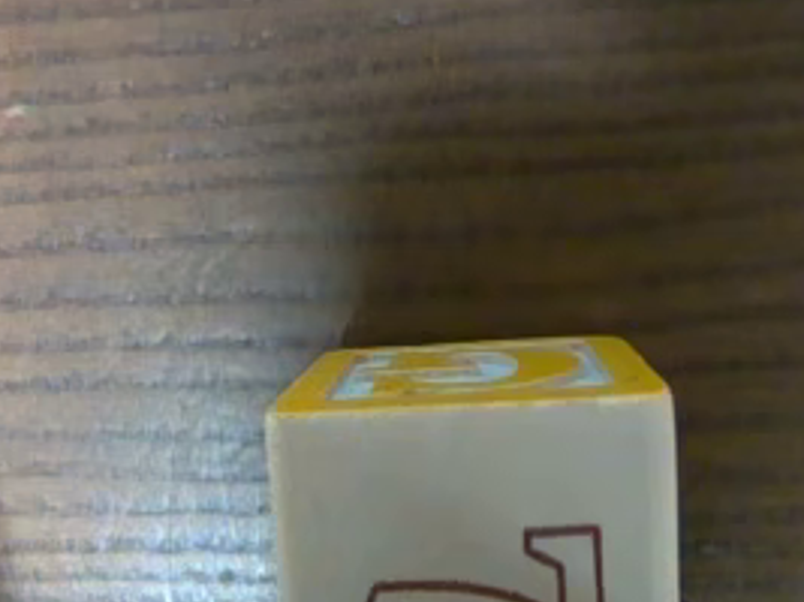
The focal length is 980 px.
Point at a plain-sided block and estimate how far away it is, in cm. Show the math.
Location: (474, 459)
Opposite edges: (283, 572), (677, 556)
Size in pixels = sqrt((677 - 283)^2 + (572 - 556)^2) = 394 px
True size ≈ 3.2 cm
Distance from the camera = focal length * true size / size in pixels = 980 * 3.2 / 394 = 8.0 cm
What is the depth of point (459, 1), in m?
0.096
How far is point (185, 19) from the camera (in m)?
0.098
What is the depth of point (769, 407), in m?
0.099
